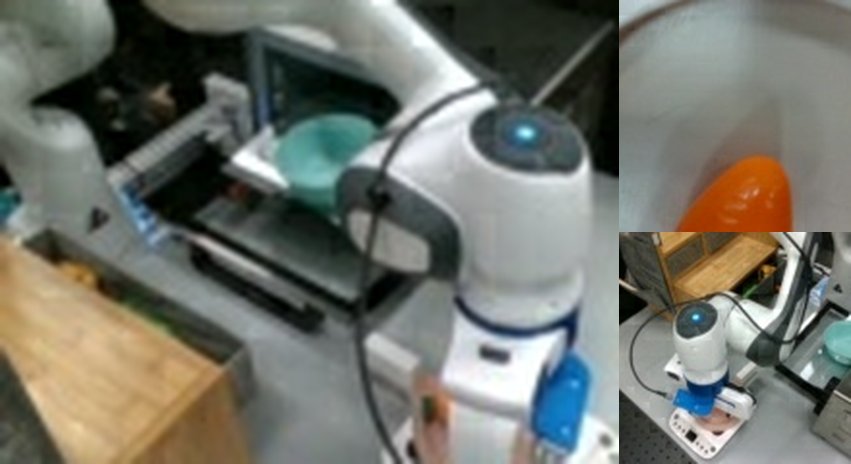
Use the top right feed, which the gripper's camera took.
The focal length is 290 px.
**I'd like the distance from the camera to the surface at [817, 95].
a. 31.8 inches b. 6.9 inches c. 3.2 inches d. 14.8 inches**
c

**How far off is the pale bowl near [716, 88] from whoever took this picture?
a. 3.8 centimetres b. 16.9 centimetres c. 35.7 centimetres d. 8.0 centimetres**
d

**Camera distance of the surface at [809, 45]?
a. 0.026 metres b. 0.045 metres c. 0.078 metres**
c

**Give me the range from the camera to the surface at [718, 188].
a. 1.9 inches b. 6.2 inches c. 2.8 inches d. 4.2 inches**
c

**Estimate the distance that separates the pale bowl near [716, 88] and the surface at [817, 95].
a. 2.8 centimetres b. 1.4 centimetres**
a

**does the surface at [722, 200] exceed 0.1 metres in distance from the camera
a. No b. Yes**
a

